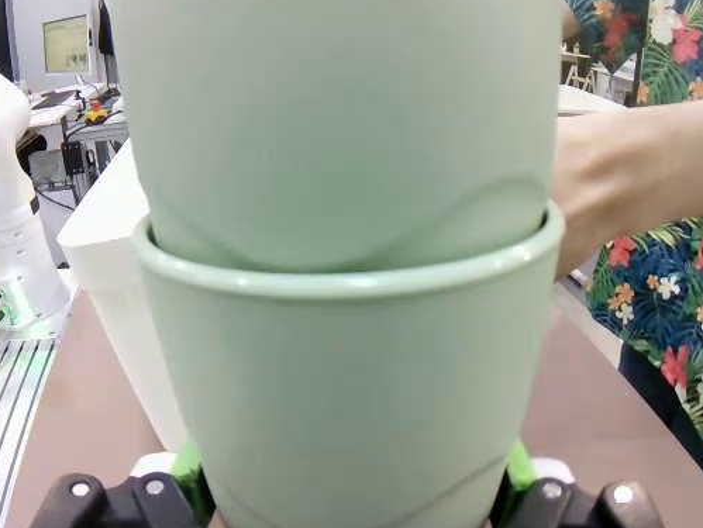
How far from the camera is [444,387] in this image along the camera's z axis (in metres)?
0.072

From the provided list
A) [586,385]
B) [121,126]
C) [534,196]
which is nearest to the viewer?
[534,196]

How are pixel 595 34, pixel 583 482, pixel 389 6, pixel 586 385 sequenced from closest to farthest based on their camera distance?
pixel 389 6 < pixel 583 482 < pixel 586 385 < pixel 595 34

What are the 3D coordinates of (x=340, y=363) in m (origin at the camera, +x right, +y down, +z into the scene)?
(-0.001, 0.013, 0.067)

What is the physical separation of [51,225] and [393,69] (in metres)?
2.660

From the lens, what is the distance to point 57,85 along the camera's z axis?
2838mm

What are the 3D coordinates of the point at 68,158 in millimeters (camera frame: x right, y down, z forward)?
(-1339, -501, 2091)

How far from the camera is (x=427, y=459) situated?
3.07 inches

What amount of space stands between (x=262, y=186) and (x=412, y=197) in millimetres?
19

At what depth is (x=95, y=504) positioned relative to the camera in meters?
0.084

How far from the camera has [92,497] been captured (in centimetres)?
8.4

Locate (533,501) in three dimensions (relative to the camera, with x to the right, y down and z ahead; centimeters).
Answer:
(3.8, 4.9, 9.1)

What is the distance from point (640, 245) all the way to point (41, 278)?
92.7cm

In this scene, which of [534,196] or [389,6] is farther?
[534,196]

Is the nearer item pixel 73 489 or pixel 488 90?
pixel 488 90

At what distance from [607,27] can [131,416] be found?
720mm

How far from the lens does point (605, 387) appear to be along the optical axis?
0.475 m

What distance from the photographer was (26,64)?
296.7cm

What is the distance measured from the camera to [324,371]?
68 millimetres

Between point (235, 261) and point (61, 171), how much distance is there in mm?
2604

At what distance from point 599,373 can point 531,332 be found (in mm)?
491

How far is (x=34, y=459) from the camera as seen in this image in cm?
37.1
